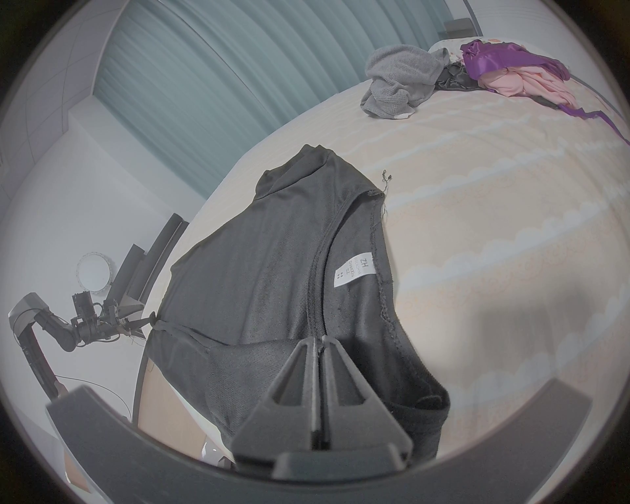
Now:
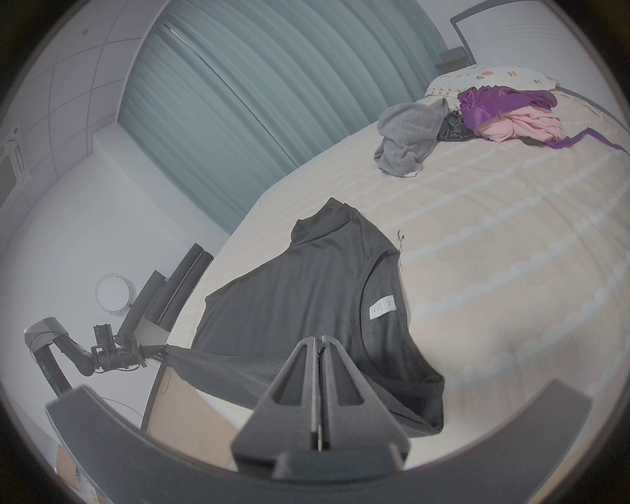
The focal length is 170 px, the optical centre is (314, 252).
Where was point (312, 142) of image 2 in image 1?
[299, 102]
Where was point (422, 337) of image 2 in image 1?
[417, 321]
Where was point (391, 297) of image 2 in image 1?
[368, 255]
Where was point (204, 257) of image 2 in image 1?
[182, 227]
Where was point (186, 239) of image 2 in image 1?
[165, 210]
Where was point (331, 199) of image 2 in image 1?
[305, 146]
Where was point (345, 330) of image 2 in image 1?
[300, 303]
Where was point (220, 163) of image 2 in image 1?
[197, 126]
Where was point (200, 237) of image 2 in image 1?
[180, 206]
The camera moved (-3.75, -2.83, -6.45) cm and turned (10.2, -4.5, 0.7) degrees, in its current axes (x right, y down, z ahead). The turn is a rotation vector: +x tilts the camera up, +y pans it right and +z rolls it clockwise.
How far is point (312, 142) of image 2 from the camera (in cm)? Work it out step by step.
In image 1: (299, 102)
Lens distortion: too large to triangulate
Depth by eye ≈ 139.5 cm
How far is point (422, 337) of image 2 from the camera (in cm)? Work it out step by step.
In image 1: (417, 321)
Lens distortion: too large to triangulate
Depth by eye ≈ 14.3 cm
